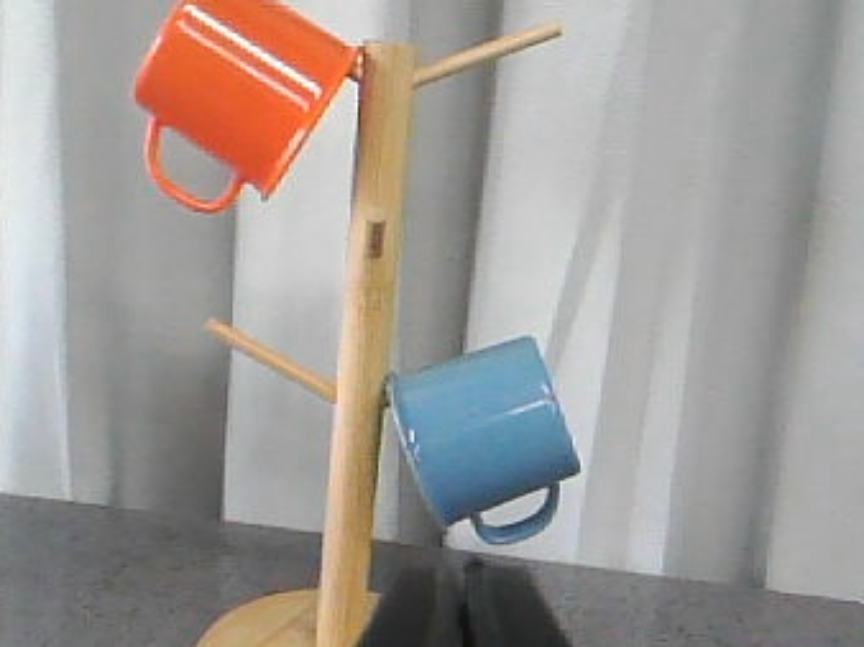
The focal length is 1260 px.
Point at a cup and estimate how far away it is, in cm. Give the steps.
Location: (481, 433)
Edges: (412, 472), (562, 421)
Span in the image = sqrt((562 - 412)**2 + (472 - 421)**2) = 158 px
Physical span ~ 6.7 cm
Distance from the camera = focal length * physical span / span in the image = 1260 * 6.7 / 158 = 53.4 cm
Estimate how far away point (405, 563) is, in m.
0.702
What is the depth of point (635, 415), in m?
0.696
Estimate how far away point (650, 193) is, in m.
0.647
